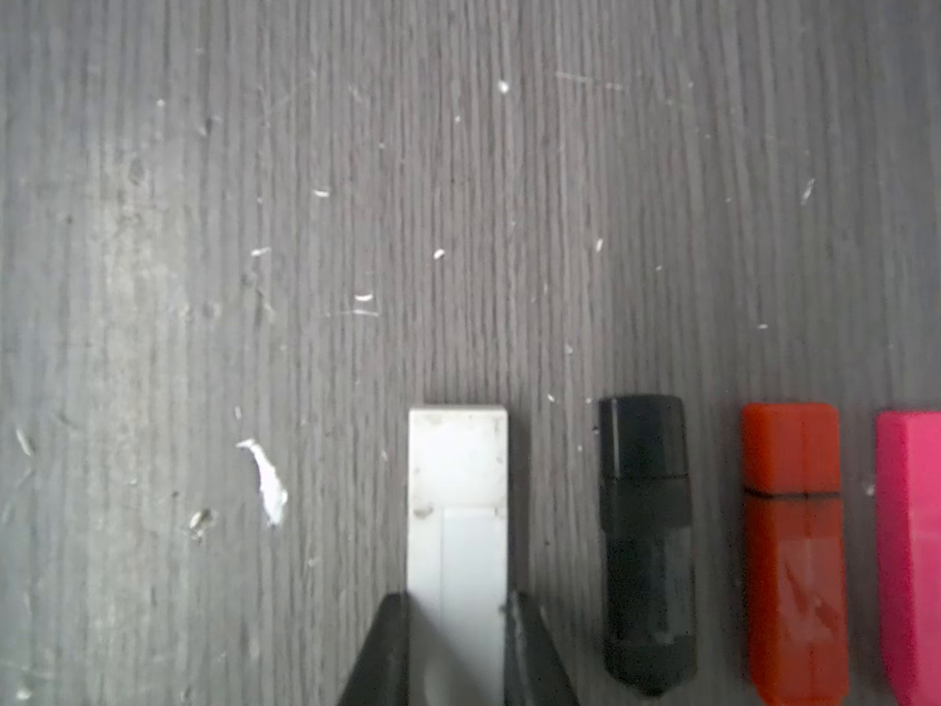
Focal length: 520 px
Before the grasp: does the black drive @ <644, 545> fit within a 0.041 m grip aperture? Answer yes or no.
yes
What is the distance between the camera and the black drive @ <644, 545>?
9.9 cm
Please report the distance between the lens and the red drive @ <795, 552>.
10.2 cm
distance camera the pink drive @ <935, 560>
10.4 cm
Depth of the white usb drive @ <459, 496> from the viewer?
9.3 cm
